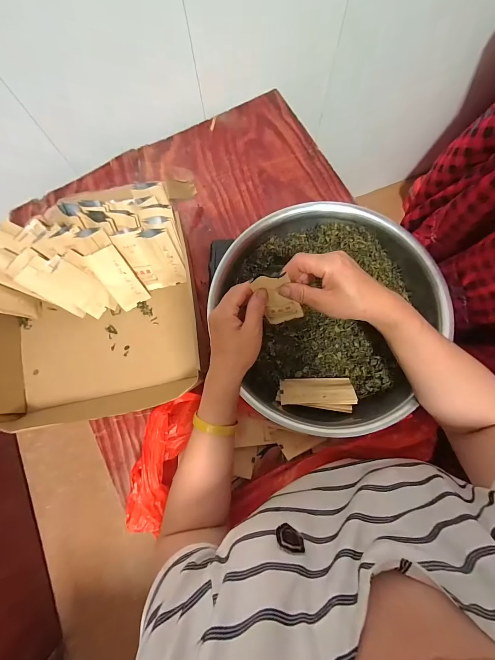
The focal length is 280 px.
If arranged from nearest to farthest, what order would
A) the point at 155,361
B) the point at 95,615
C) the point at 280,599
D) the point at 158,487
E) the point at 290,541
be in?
1. the point at 280,599
2. the point at 290,541
3. the point at 158,487
4. the point at 155,361
5. the point at 95,615

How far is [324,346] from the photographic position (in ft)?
1.45

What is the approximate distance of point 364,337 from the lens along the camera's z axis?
0.42 meters

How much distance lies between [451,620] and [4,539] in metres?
1.13

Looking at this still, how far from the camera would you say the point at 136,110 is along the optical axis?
1.997ft

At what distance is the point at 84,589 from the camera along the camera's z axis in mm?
835

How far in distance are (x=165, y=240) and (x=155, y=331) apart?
158mm

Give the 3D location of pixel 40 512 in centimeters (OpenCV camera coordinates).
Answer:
(-65.6, 58.2, 90.1)

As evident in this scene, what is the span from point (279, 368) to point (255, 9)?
718 millimetres

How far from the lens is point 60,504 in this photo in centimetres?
92.4

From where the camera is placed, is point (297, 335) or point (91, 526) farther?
point (91, 526)

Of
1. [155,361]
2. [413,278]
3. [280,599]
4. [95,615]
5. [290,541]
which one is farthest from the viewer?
[95,615]

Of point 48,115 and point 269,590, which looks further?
point 48,115

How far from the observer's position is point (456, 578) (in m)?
0.21

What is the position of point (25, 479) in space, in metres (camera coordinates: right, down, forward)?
(-0.719, 0.488, 0.924)

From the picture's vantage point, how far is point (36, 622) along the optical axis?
75.9cm

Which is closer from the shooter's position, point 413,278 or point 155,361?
point 413,278

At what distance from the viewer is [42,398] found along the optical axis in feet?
1.59

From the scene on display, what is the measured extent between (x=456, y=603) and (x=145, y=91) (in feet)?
2.89

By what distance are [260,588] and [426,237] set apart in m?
0.48

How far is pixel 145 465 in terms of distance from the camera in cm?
38.2

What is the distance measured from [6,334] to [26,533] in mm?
777

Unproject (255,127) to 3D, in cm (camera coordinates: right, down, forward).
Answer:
(1.7, -40.9, 57.5)
